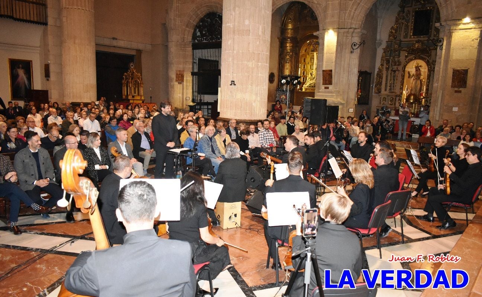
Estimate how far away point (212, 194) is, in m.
3.785
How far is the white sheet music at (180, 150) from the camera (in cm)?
594.1
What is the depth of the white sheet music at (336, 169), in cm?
540.2
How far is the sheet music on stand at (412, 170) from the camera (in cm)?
580.9
